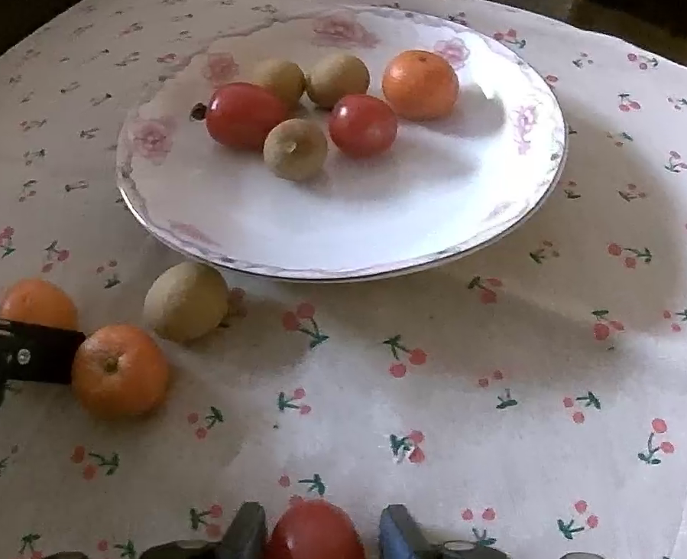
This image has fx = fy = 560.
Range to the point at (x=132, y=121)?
I'd estimate 23.5 cm.
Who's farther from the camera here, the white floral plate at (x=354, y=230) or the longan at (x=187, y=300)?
The white floral plate is further away.
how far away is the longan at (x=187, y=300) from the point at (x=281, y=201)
Just about 6.7 cm.
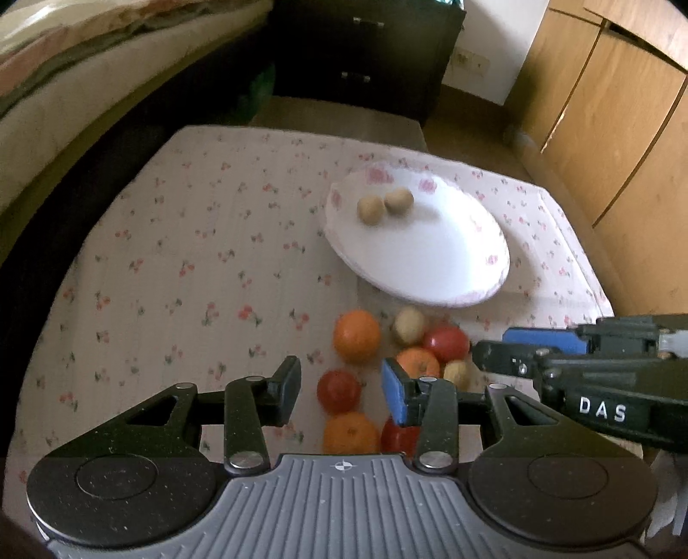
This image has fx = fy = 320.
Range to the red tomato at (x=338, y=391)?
I'd estimate 19.1 cm.
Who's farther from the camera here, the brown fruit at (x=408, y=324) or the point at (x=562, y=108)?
The point at (x=562, y=108) is further away.
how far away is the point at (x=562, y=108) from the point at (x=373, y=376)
Just about 120.9 cm.
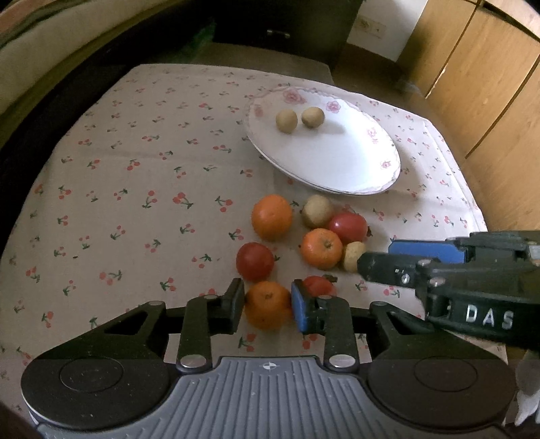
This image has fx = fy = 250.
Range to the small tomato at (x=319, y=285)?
I'd estimate 17.3 cm.
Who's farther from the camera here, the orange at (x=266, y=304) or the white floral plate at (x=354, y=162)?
The white floral plate is further away.
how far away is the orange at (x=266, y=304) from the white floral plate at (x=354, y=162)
Just about 20.5 cm.
